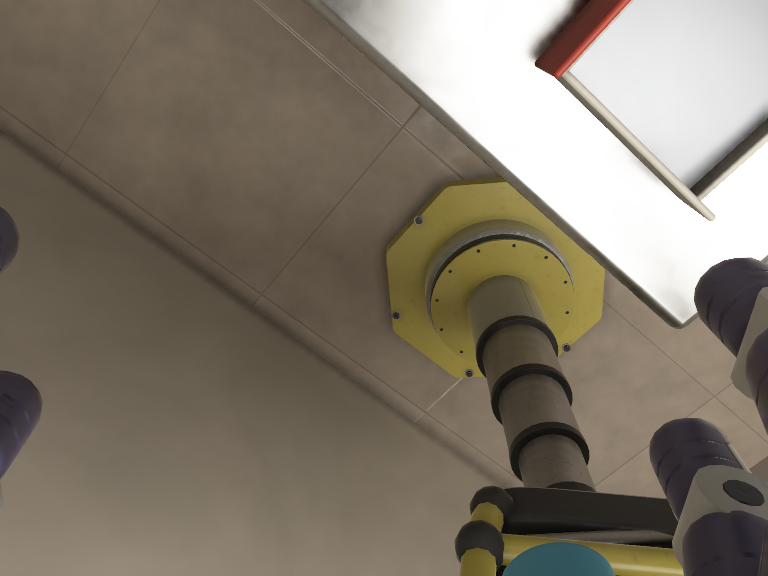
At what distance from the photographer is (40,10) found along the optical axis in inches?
55.09

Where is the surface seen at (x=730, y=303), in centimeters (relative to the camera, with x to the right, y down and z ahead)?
(9.7, 0.4, 17.3)

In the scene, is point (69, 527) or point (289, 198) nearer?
point (69, 527)

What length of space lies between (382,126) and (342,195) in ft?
0.66

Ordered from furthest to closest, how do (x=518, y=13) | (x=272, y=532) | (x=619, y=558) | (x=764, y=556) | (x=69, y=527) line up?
1. (x=272, y=532)
2. (x=69, y=527)
3. (x=619, y=558)
4. (x=518, y=13)
5. (x=764, y=556)

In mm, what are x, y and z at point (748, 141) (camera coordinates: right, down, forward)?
(372, -150, 627)

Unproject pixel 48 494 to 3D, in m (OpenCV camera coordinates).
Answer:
(-0.512, 0.315, 0.937)

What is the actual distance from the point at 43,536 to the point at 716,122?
3.346ft

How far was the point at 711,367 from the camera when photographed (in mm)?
1751

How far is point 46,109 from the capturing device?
4.905 feet

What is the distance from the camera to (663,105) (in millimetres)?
625

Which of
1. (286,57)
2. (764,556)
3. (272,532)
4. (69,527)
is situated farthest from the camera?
(286,57)

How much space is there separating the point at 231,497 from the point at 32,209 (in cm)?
79.3

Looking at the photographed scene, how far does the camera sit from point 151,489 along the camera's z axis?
106.7cm

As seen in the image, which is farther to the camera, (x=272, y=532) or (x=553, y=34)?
(x=272, y=532)

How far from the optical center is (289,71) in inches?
56.68

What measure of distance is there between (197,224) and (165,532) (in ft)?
2.73

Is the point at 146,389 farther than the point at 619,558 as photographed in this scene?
Yes

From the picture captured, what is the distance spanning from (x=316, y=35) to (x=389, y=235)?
0.51 meters

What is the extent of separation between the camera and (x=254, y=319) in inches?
66.05

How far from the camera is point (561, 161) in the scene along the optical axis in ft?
2.17

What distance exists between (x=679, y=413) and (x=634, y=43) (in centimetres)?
150.6

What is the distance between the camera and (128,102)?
58.34 inches
